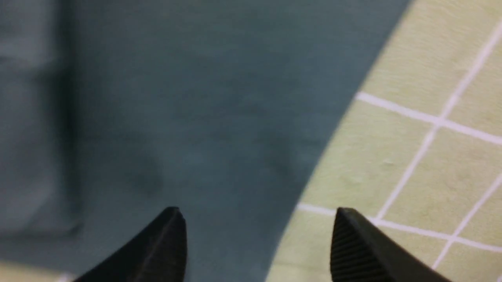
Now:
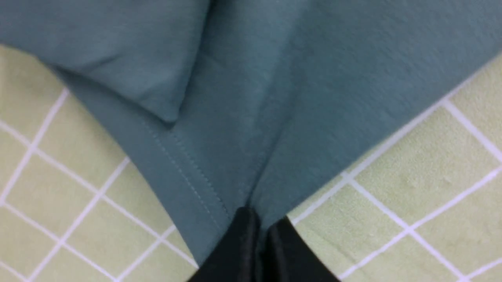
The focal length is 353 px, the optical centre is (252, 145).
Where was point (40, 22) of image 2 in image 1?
out of view
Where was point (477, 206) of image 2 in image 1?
[427, 176]
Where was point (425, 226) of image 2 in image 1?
[389, 215]
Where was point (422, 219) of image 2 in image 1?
[383, 211]
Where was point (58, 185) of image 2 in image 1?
out of view
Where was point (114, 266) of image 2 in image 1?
out of view
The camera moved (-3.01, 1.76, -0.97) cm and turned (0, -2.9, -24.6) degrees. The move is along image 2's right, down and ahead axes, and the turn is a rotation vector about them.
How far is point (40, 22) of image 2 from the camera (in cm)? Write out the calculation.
Match in image 1: out of view, so can't triangulate
Depth ≈ 13.2 cm
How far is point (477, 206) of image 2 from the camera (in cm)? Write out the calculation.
Match in image 1: (427, 176)
Lens distortion: small
Without the rotation = (427, 176) rotated by (0, 2.9, 24.6) degrees = (419, 252)
Parallax in x = 419 − 477 = -58 px
Pixels from centre = 419 − 252 = 167 px
Depth = (focal length × move right − pixels from centre × move ahead) ÷ parallax = (353 × (-3.01) − 167 × (-0.97)) ÷ (-58) = (-1062.53 − (-161.99)) ÷ (-58) = -900.54 ÷ (-58) = 15.5 cm
